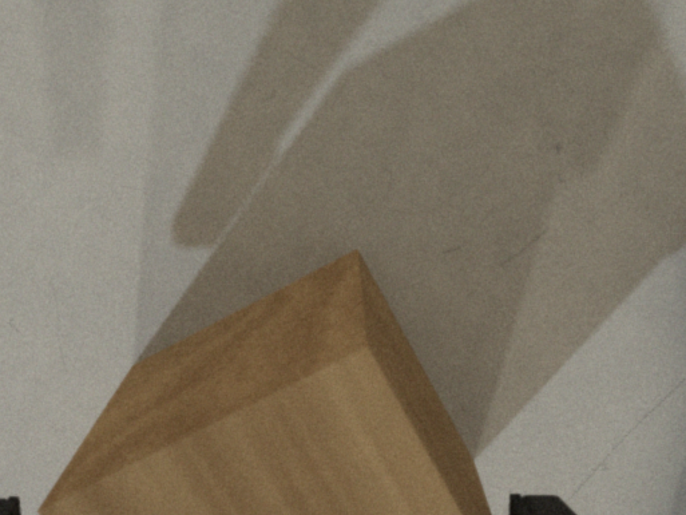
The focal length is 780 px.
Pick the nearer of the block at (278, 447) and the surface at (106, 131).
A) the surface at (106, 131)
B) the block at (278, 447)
B)

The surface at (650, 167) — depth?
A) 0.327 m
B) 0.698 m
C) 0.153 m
C)

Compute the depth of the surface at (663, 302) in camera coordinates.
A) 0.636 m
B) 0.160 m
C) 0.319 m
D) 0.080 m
B)

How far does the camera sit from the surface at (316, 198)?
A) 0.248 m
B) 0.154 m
B)

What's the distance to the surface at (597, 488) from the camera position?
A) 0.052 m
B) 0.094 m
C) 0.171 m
C)

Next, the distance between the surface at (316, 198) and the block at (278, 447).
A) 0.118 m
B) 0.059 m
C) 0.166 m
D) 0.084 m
B)

